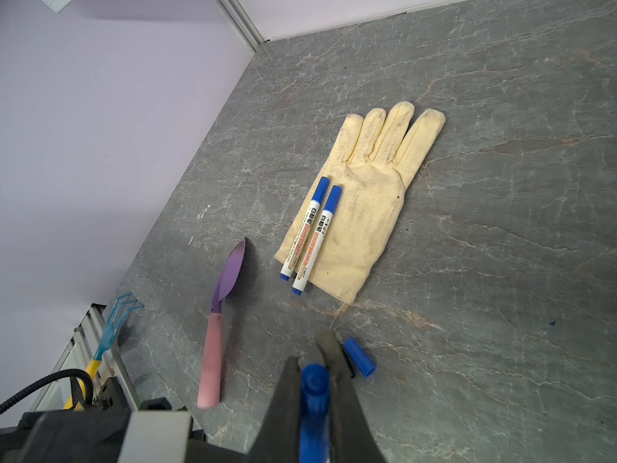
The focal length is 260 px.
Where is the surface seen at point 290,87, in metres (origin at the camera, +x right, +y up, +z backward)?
(-0.036, 0.268, -0.509)

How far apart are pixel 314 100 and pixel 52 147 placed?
0.490m

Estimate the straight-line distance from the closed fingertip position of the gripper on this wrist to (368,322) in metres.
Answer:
0.190

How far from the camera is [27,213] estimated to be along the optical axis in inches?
19.21

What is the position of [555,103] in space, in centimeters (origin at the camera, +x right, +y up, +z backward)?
(24.5, 11.9, -24.9)

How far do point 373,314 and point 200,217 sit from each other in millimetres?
378

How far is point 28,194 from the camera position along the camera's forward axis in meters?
0.481

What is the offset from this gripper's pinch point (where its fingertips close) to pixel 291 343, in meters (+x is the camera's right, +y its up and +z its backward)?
(-0.020, -0.075, -0.213)

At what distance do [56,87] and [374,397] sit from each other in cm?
67.8

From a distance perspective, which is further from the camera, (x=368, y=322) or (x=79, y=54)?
(x=79, y=54)

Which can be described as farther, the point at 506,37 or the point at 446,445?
the point at 506,37

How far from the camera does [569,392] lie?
7.17 inches

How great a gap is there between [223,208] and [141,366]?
0.277 meters

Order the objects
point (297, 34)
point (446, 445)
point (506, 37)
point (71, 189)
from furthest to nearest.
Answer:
point (297, 34), point (71, 189), point (506, 37), point (446, 445)

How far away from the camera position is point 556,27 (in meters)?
0.275

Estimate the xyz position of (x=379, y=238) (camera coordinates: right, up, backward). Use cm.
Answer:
(7.8, -0.6, -28.3)

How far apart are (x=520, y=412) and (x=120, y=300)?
62.4 cm

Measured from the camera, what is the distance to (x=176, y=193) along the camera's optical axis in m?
0.593

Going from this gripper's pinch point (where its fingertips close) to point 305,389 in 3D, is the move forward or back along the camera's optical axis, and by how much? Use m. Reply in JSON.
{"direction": "back", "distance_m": 0.018}

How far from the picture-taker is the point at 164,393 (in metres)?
0.388

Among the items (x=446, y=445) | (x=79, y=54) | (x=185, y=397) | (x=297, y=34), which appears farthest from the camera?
(x=297, y=34)

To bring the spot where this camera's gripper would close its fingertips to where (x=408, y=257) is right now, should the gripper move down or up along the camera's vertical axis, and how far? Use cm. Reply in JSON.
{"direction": "up", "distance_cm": 2.2}

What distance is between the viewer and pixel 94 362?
480 millimetres

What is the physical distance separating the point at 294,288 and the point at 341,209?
108 millimetres

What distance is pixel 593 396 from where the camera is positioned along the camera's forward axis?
0.176m

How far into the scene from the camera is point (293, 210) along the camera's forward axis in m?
0.383

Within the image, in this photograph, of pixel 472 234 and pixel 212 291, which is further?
pixel 212 291
